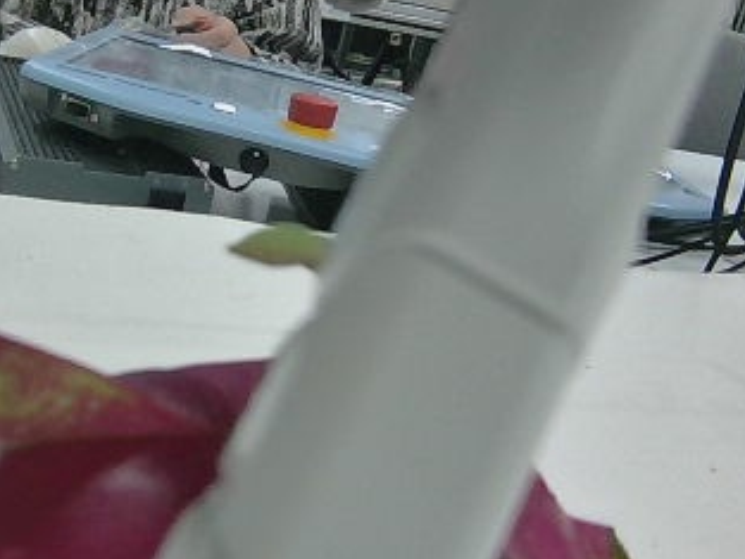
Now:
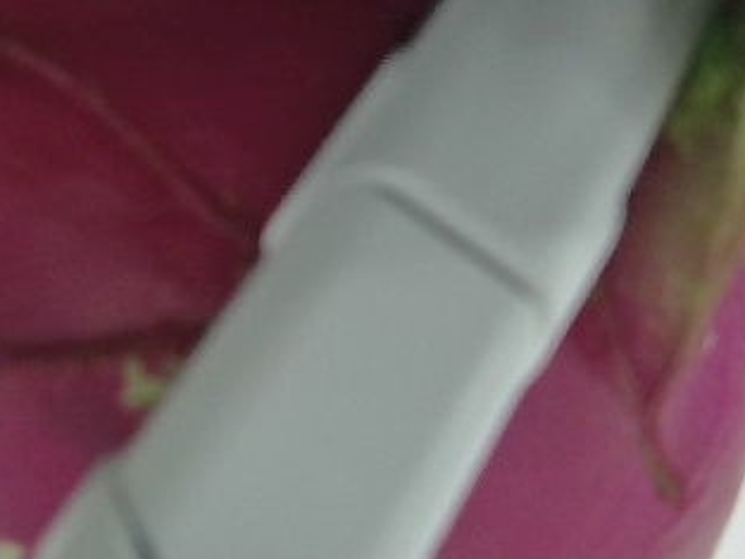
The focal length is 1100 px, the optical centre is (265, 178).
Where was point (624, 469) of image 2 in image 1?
out of view
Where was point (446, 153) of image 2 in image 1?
out of view
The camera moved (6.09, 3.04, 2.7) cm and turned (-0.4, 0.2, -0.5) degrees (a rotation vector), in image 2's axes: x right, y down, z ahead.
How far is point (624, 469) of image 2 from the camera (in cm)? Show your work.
Match in image 1: out of view, so can't triangulate
Estimated depth ≈ 9.4 cm
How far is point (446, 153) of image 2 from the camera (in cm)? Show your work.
Match in image 1: out of view, so can't triangulate
Estimated depth ≈ 6.8 cm
